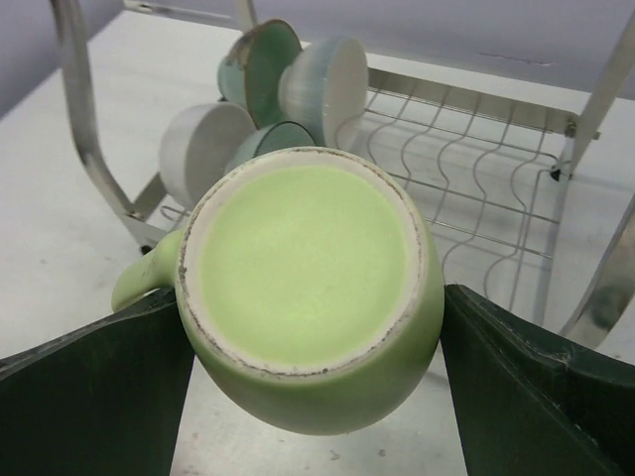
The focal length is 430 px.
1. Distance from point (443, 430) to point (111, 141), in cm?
~51.6 centimetres
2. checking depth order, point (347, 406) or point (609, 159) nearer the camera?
Should be point (347, 406).
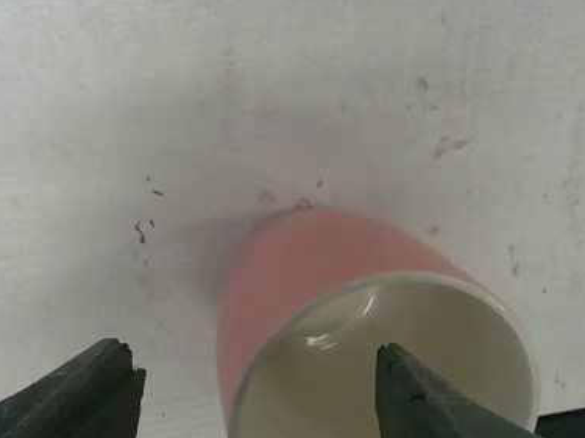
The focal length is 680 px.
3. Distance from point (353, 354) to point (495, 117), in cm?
~10.5 centimetres
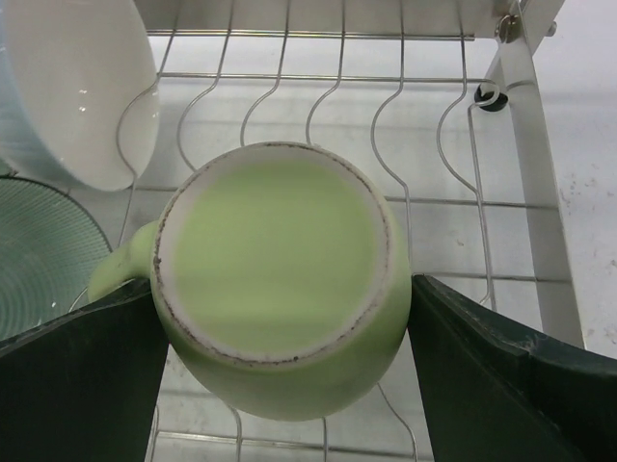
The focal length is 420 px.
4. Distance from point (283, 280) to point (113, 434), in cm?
~5.5 centimetres
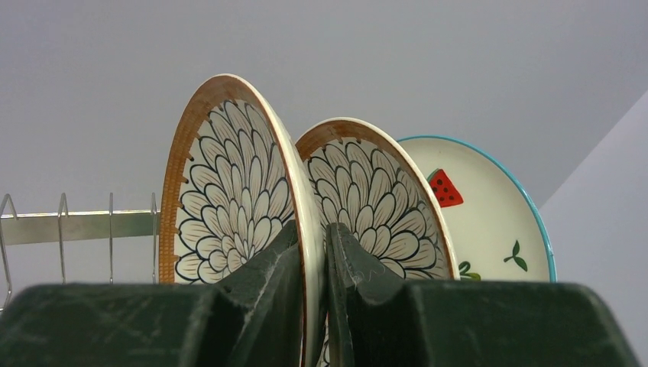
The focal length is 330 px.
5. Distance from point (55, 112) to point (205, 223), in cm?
~26.1 centimetres
